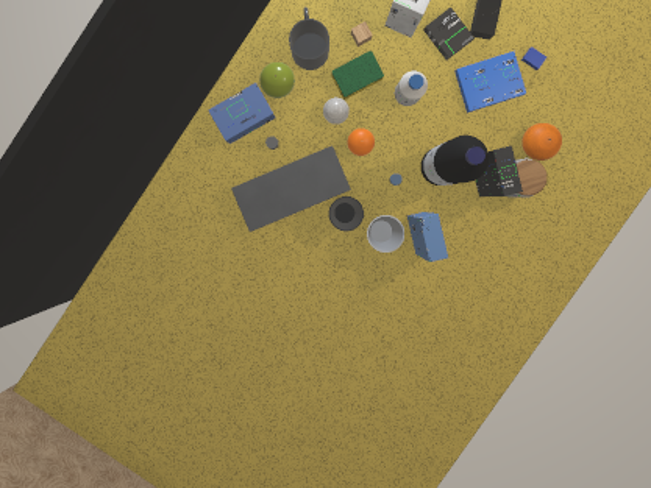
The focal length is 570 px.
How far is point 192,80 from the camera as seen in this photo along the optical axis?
1.746 metres

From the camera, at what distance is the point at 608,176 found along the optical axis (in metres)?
1.305

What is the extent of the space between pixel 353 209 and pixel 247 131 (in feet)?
0.969

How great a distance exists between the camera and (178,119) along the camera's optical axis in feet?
6.094

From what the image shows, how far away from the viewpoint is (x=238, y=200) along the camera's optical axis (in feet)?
4.116

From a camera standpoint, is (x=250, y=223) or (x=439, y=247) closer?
(x=439, y=247)

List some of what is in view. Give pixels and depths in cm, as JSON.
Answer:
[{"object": "box", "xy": [500, 175], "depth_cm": 112.4}, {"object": "sponge", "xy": [358, 75], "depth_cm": 124.8}]

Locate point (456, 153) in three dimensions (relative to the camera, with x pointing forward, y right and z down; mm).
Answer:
(1034, 235, -163)

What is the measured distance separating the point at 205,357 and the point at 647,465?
1851 millimetres

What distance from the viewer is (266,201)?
1255 mm

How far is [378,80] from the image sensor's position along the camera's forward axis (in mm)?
1261

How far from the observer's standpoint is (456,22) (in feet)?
4.106

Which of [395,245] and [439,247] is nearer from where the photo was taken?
[439,247]

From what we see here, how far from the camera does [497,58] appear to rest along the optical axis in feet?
4.139

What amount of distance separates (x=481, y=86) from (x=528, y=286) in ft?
1.516

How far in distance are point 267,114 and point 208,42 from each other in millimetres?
583

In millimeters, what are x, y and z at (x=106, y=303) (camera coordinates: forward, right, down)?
(1323, -507, 137)
